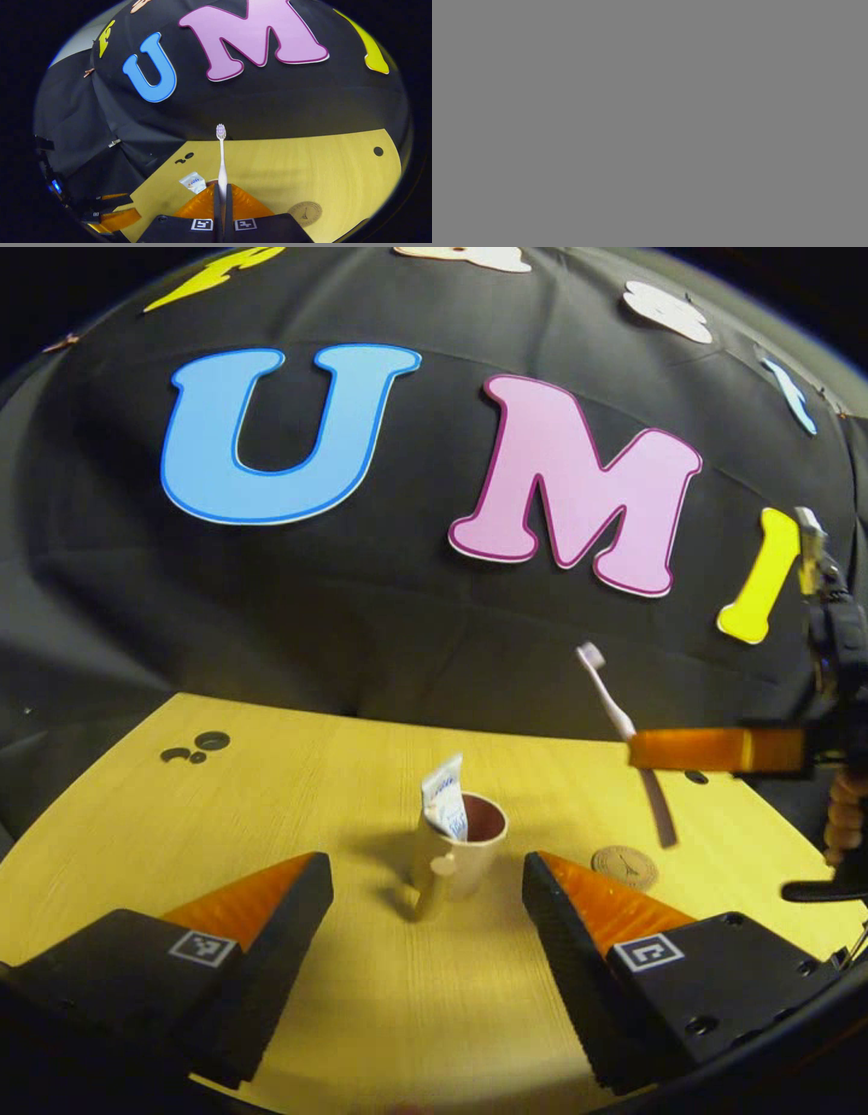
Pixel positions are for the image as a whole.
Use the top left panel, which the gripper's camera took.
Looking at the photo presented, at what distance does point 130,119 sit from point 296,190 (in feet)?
3.134

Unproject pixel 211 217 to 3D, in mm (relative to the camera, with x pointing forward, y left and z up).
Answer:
(68, 4, -78)

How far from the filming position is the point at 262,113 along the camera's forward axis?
423 mm

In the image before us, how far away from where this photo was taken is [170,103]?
0.535 meters

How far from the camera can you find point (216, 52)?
320 mm

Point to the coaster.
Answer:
(305, 213)

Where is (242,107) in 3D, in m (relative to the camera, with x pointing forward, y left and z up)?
(0.434, -0.092, 0.056)

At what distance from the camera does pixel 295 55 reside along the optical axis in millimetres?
246

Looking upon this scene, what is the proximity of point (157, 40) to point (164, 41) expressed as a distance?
3.7cm

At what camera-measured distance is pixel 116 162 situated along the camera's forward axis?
69.4cm

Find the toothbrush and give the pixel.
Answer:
[222, 162]

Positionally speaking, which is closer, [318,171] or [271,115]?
[318,171]

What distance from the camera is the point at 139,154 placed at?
0.794 m

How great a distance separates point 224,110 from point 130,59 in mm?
510

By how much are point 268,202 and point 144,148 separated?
0.826 metres

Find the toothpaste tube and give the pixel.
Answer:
[193, 181]

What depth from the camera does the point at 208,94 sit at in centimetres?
44.2

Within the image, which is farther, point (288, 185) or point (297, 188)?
point (288, 185)

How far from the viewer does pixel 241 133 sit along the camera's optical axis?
0.542 meters
